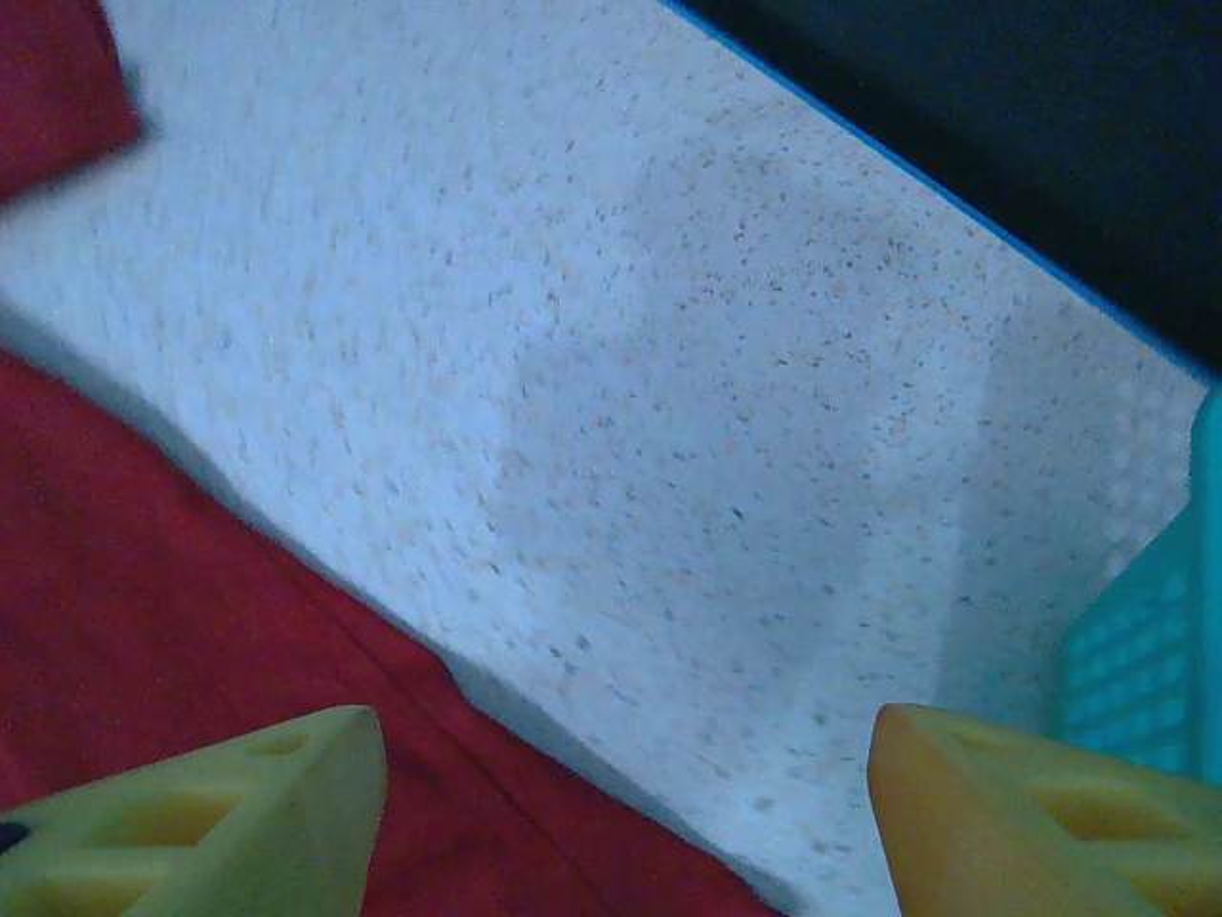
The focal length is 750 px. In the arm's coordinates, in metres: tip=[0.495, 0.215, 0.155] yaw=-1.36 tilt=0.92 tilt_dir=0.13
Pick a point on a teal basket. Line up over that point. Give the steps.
Teal basket: pixel (1138, 679)
Where the gripper would land: (572, 793)
Gap right in the image ≈ 0.136 m
Gap up in the image ≈ 0.023 m
Image right, in the arm's axes = (cos(yaw), sin(yaw)) = (cos(-1.36), sin(-1.36)) = (0.209, -0.978)
Image up, in the arm's axes = (-sin(yaw), cos(yaw)) = (0.978, 0.209)
Move = gap right * image right + gap up * image up = 0.136 * (0.209, -0.978) + 0.023 * (0.978, 0.209) = (0.051, -0.128) m
New position = tip + move = (0.495, 0.215) + (0.051, -0.128) = (0.546, 0.087) m
Length of the move = sqrt(0.051^2 + (-0.128)^2) = 0.138 m
Lined up before moving (within 0.02 m)? 0.138 >= 0.02, so no
